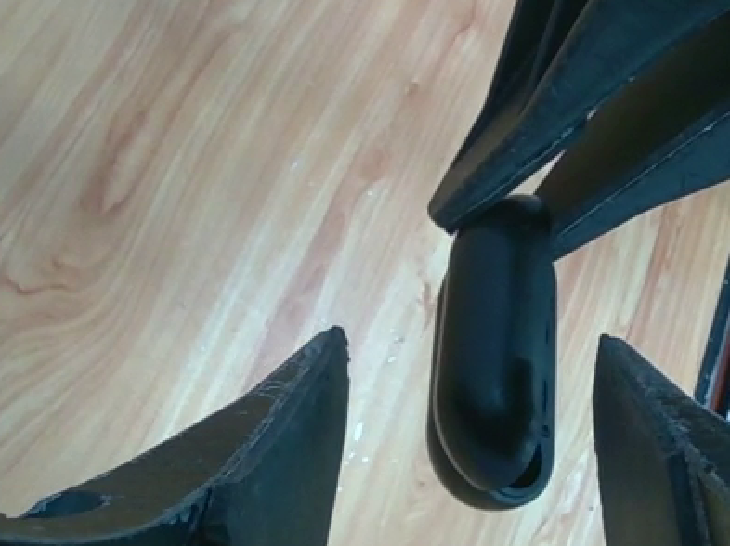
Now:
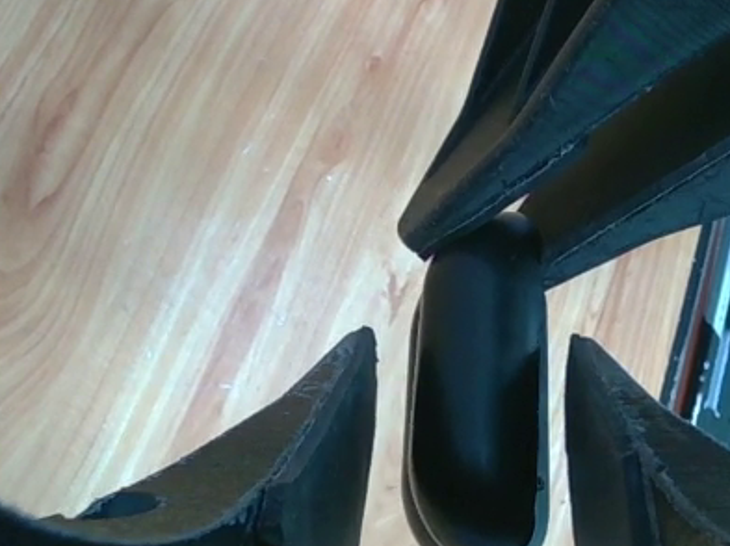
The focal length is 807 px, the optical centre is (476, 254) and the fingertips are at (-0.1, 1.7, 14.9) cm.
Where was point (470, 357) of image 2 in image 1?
[487, 315]
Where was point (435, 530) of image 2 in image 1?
[454, 454]
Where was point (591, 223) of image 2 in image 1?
[591, 198]
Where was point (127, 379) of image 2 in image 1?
[182, 370]
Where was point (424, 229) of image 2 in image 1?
[450, 206]
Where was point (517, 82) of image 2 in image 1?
[527, 82]
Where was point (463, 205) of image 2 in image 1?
[482, 183]
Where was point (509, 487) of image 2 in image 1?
[518, 413]
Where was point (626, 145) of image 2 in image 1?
[617, 130]
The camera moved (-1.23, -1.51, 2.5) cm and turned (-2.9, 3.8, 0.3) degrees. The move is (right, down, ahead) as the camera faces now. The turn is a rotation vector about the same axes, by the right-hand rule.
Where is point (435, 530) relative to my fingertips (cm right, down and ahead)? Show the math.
Match in image 1: (454, 454)
Lens distortion: small
Without the rotation = (454, 454) rotated by (2.9, -3.8, -0.3) degrees = (402, 412)
Shift in y = 412 - 530 = -118 px
Pixels from centre = 412 - 254 = 158 px
Depth = (focal length × move down - pixels from centre × move ahead) / shift = (807 × (-1.51) - 158 × 2.5) / (-118) = (-1218.57 - 395) / (-118) = -1613.57 / (-118) = 13.7 cm
Right of the camera = (x - centre x) × depth / focal length = (435 - 476) × 13.7 / 807 = -0.7 cm
Down from the camera = (y - centre y) × depth / focal length = (530 - 254) × 13.7 / 807 = 4.7 cm
From the fingertips = (right, down, depth) - fingertips = (-0.7, 4.7, 13.7) - (-0.1, 1.7, 14.9) = (-0.6, 3.0, -1.2) cm
Between the fingers? maybe
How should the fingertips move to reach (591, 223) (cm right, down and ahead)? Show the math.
Match in image 1: (591, 198)
Lens distortion: small
Without the rotation = (591, 198) rotated by (2.9, -3.8, -0.3) degrees = (537, 157)
Shift in y = 157 - 223 = -66 px
Pixels from centre = 157 - 254 = -97 px
Depth = (focal length × move down - pixels from centre × move ahead) / shift = (807 × (-1.51) - (-97) × 2.5) / (-66) = (-1218.57 - (-242.5)) / (-66) = -976.07 / (-66) = 14.8 cm
Right of the camera = (x - centre x) × depth / focal length = (591 - 476) × 14.8 / 807 = 2.1 cm
Down from the camera = (y - centre y) × depth / focal length = (223 - 254) × 14.8 / 807 = -0.6 cm
From the fingertips = (right, down, depth) - fingertips = (2.1, -0.6, 14.8) - (-0.1, 1.7, 14.9) = (2.2, -2.3, -0.1) cm
Between the fingers? no
